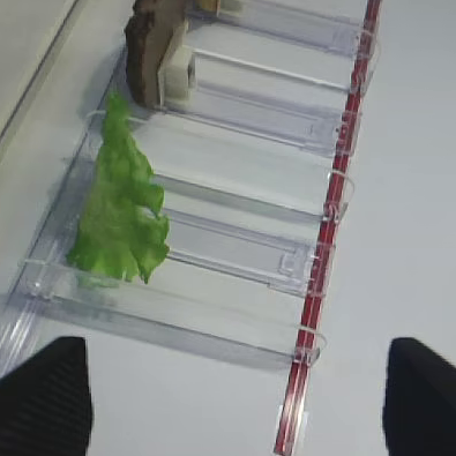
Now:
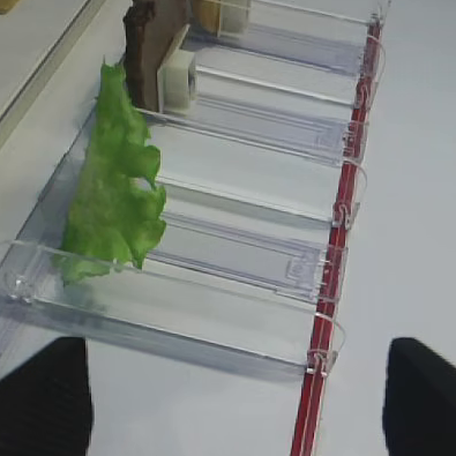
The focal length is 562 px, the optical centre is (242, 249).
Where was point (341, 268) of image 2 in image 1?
[328, 264]
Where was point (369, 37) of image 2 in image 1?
[368, 13]
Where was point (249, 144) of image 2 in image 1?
[247, 135]
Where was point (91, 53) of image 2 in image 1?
[92, 35]
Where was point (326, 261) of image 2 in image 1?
[315, 257]
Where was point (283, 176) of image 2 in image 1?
[278, 169]
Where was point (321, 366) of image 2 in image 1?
[306, 358]
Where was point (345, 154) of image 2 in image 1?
[338, 145]
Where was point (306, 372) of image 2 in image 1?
[293, 362]
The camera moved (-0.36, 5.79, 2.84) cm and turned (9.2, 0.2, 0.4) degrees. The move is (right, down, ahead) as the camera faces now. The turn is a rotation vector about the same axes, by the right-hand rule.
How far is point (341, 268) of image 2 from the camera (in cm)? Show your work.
Same point in image 1: (328, 264)
Lens distortion: small
Without the rotation = (328, 264) rotated by (-9.2, -0.2, -0.4) degrees = (328, 355)
Parallax in y = 355 − 268 = 87 px
Pixels from centre = 355 − 249 = 106 px
Depth = (focal length × move down − pixels from centre × move ahead) / parallax = (562 × 5.79 − 106 × 2.84) / 87 = (3253.98 − 301.04) / 87 = 2952.94 / 87 = 33.9 cm
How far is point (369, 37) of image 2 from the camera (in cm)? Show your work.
Same point in image 1: (368, 13)
Lens distortion: small
Without the rotation = (368, 13) rotated by (-9.2, -0.2, -0.4) degrees = (358, 113)
Parallax in y = 113 − 37 = 76 px
Pixels from centre = 113 − 249 = -136 px
Depth = (focal length × move down − pixels from centre × move ahead) / parallax = (562 × 5.79 − (-136) × 2.84) / 76 = (3253.98 − (-386.24)) / 76 = 3640.22 / 76 = 47.9 cm
